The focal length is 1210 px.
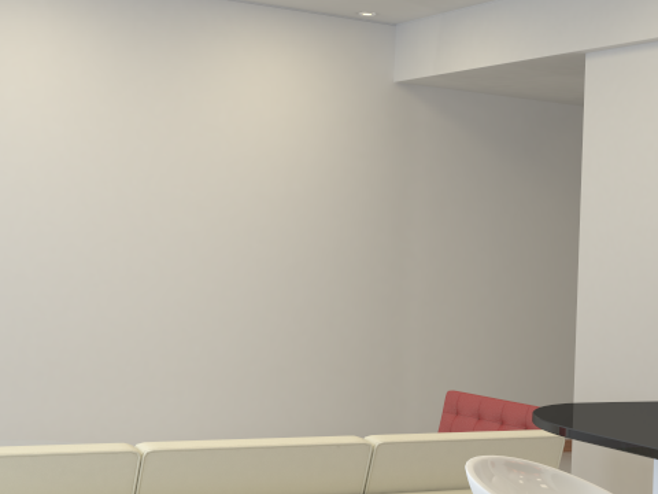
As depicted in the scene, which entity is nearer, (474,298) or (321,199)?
(321,199)

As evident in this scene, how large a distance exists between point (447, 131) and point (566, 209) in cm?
131

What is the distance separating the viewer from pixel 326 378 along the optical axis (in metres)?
8.74

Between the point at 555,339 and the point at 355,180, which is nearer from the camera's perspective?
the point at 355,180

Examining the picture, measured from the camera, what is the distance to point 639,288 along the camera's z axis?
6940mm

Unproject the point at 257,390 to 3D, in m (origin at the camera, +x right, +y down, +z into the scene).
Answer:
(-0.50, 0.99, 8.45)

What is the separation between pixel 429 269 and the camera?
9179 mm

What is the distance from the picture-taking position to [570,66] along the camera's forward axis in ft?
25.9

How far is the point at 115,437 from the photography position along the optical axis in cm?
793

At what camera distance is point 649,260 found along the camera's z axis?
271 inches

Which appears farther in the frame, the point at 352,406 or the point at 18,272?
the point at 352,406

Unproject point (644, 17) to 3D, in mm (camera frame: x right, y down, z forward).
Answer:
(1763, -1286, 6840)

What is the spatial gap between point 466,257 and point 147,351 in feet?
8.79

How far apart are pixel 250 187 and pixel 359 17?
4.97 feet

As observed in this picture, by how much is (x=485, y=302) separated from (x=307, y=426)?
1776 mm

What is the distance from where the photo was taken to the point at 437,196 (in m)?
9.20

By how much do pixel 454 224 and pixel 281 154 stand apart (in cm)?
158

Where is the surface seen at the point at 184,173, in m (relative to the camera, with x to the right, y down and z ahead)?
(-0.97, -0.49, 8.12)

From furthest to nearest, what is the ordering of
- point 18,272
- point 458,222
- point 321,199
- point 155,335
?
point 458,222, point 321,199, point 155,335, point 18,272

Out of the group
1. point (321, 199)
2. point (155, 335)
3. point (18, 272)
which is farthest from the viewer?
point (321, 199)

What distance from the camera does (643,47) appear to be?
6963 millimetres

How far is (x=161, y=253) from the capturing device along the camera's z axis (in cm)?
806

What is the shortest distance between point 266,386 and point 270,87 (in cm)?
208
